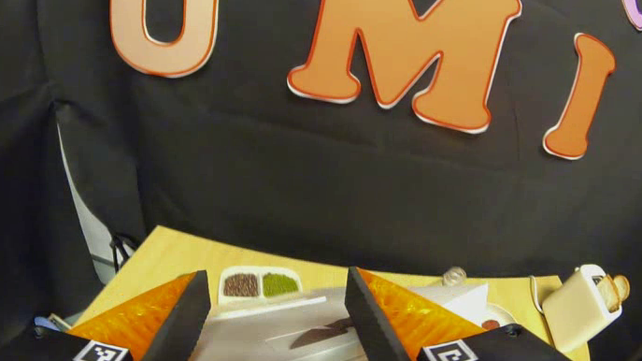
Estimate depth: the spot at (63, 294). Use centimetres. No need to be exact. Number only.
63
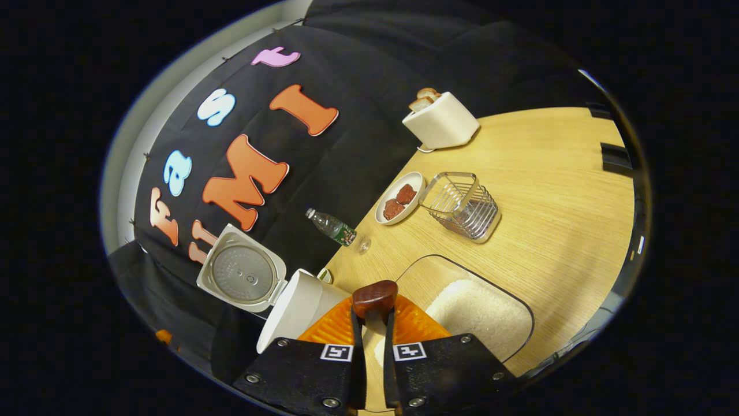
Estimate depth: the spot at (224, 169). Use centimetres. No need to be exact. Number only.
57
